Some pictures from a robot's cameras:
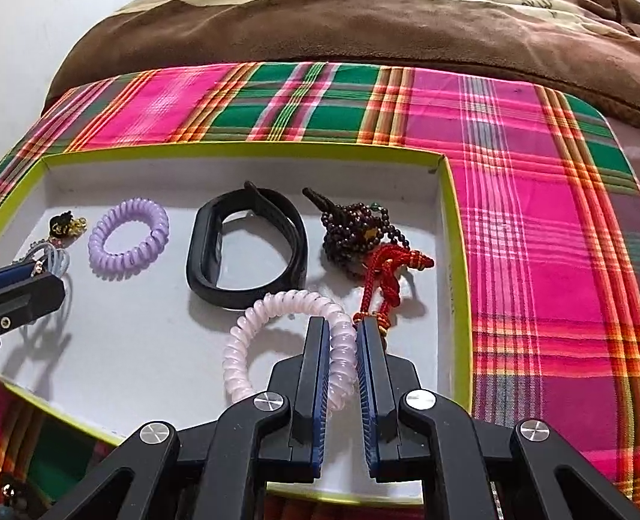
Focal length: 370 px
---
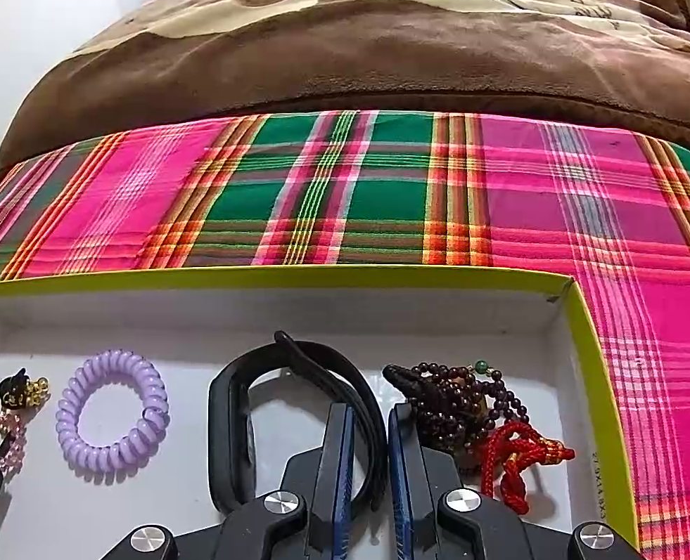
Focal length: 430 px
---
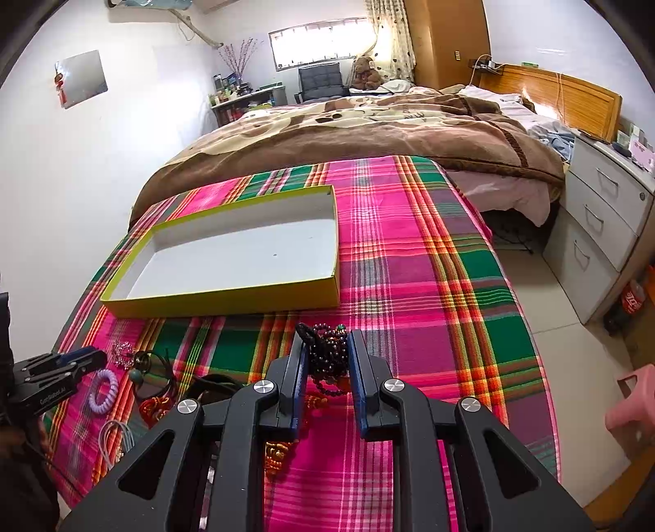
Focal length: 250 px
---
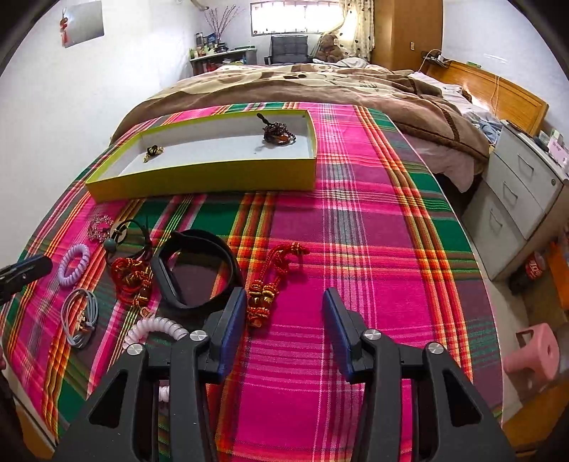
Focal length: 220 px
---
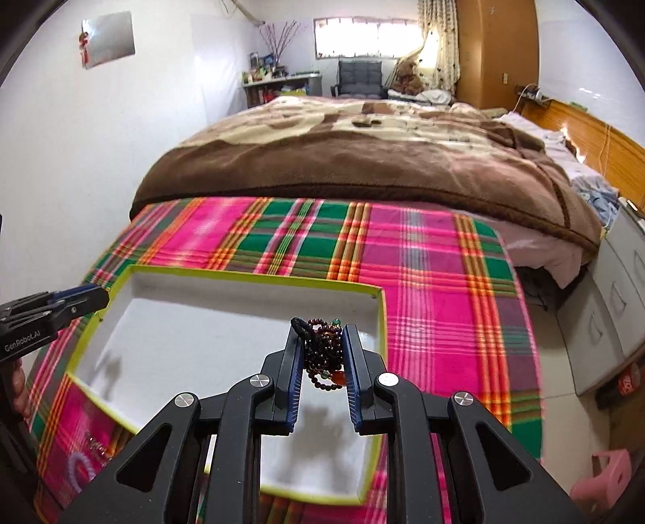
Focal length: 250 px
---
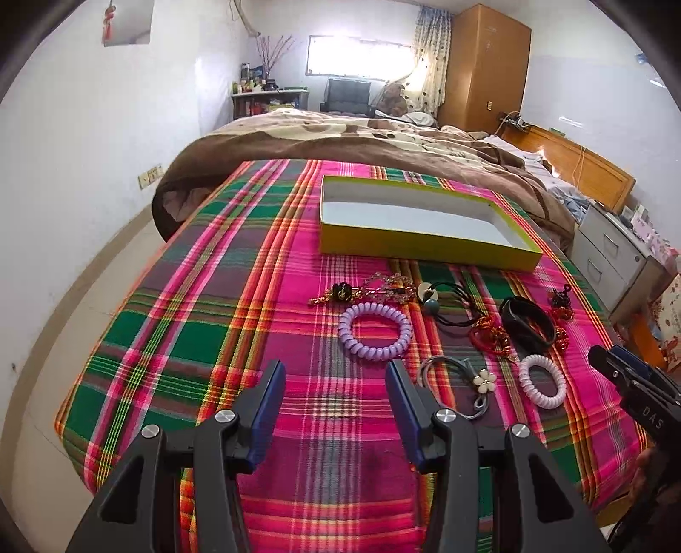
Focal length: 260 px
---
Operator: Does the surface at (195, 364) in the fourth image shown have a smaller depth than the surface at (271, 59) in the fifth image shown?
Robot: Yes.
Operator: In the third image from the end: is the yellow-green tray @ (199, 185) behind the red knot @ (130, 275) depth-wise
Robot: Yes.
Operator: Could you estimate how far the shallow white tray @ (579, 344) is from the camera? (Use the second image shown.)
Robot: 4.7 in.
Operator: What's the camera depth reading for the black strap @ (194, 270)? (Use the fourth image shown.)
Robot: 5.6 in.
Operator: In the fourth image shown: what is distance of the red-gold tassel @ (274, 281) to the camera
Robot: 5.2 in.
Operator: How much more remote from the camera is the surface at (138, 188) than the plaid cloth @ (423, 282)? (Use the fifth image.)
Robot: 18.8 in.
